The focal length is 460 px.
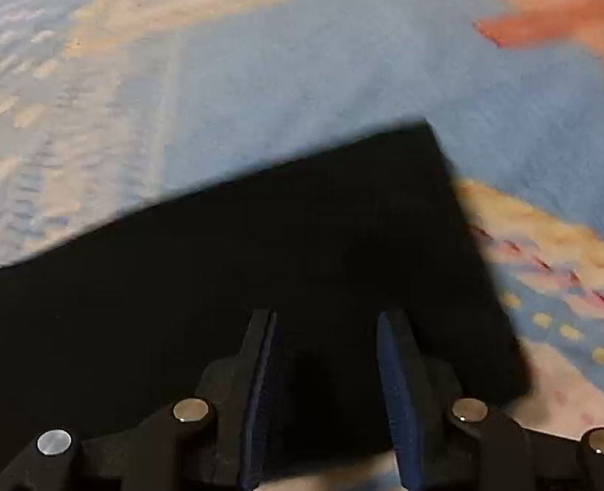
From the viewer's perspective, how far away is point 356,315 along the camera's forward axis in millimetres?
147

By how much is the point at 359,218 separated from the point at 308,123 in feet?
0.27

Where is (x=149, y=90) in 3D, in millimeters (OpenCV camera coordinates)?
(-115, -113, 315)

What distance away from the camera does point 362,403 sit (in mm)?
126

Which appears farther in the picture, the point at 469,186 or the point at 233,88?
the point at 233,88

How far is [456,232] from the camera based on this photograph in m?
0.16

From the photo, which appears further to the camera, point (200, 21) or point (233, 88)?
point (200, 21)

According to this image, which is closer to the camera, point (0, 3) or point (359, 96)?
point (359, 96)

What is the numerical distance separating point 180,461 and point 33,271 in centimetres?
19.8

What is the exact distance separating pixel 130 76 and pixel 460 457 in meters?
0.36

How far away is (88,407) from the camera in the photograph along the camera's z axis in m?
0.16

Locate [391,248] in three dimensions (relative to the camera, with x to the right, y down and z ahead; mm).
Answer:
(32, 1, 159)

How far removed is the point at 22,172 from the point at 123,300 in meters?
0.19

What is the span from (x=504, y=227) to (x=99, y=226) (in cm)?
20.0

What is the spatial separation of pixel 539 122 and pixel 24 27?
0.65 m

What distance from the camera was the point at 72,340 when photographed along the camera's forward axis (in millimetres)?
182

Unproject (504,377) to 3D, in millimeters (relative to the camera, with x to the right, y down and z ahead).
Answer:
(57, 39, 118)

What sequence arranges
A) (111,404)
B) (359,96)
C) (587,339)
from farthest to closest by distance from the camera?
(359,96) > (111,404) > (587,339)

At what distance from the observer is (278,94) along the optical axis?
0.855ft

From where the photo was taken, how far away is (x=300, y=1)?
356 mm

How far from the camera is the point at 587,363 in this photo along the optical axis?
0.11 metres

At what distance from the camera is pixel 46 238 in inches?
9.62

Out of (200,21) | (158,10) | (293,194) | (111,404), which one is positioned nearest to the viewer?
(111,404)
